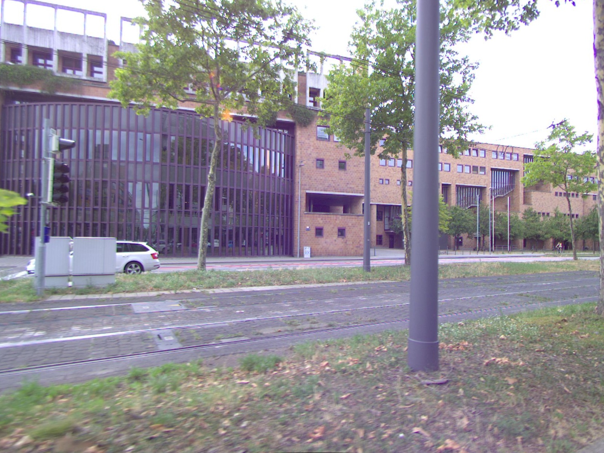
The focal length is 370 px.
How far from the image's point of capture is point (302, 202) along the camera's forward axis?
120 ft

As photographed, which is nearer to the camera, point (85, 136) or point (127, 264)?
point (127, 264)

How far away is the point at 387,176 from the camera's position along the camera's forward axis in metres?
67.2

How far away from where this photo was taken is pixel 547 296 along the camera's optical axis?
10286 millimetres

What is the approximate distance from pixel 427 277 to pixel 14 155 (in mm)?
35787

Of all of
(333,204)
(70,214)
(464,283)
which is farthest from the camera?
(333,204)

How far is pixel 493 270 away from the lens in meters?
17.7

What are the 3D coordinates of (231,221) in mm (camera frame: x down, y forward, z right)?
(-405, 32564, -6108)

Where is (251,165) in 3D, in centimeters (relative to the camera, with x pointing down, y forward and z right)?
(-528, 3375, -449)

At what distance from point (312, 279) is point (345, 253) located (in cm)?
2440

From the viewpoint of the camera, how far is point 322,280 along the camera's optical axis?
13427mm

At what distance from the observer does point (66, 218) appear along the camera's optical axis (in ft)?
96.3

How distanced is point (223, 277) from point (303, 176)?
81.3 ft

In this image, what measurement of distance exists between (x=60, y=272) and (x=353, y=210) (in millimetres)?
29870

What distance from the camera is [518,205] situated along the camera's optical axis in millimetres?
75558

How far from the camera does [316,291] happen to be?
10957 mm

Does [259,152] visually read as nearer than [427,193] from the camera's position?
No

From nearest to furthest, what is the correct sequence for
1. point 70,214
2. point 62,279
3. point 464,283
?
point 62,279 < point 464,283 < point 70,214

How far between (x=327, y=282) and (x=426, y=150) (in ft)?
30.6

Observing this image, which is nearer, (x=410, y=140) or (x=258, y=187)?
(x=410, y=140)

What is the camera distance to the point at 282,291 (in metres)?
10.9

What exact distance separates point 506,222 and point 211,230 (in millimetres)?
44429

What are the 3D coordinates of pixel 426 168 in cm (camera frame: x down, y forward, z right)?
(-59, 389, 131)
